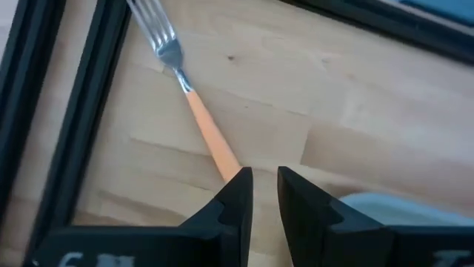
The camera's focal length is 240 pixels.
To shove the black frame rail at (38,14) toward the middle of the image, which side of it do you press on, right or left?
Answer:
left
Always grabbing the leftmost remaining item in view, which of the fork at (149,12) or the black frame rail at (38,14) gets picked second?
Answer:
the fork
